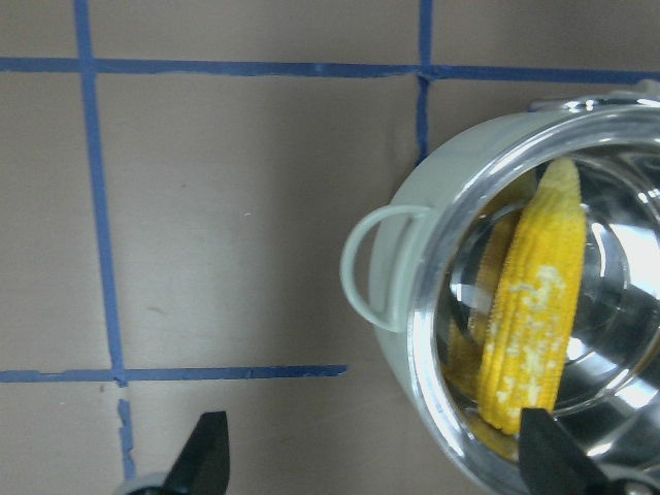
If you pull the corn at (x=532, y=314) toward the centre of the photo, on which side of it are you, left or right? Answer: left
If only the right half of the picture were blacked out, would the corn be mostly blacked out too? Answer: yes
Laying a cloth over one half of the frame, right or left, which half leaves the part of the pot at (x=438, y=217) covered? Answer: right
